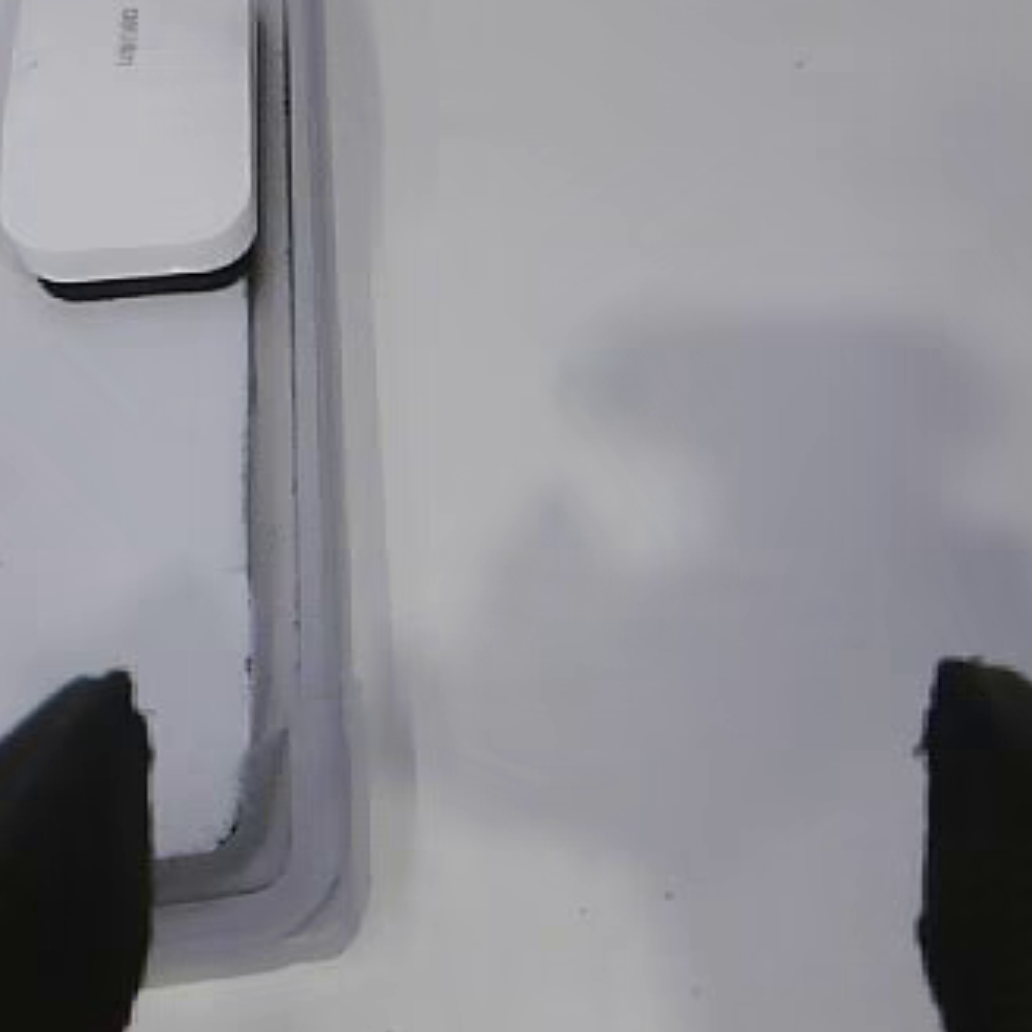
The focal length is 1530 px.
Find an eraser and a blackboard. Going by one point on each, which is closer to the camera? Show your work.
Eraser: at (136, 98), depth ≈ 39.5 cm
Blackboard: at (305, 829), depth ≈ 30.3 cm
Depths: 30.3 < 39.5
Answer: blackboard
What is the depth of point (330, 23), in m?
0.472
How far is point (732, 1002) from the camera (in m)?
0.299
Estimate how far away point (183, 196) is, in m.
0.380
